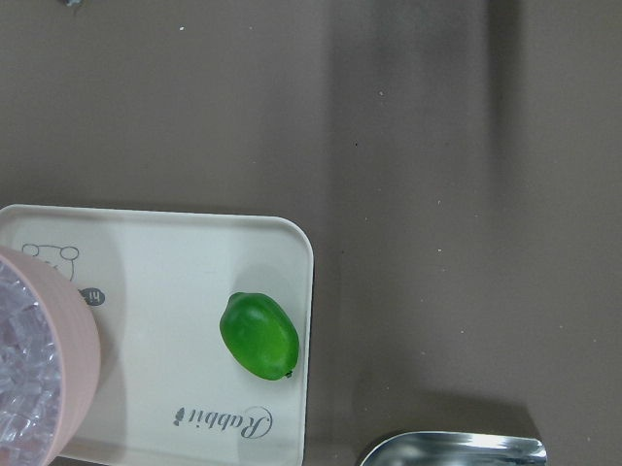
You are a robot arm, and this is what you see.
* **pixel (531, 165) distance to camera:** 0.33 metres
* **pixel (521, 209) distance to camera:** 0.34 metres
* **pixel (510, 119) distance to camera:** 0.34 metres
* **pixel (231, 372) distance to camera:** 0.38 metres
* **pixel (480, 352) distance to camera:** 0.34 metres
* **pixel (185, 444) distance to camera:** 0.38 metres
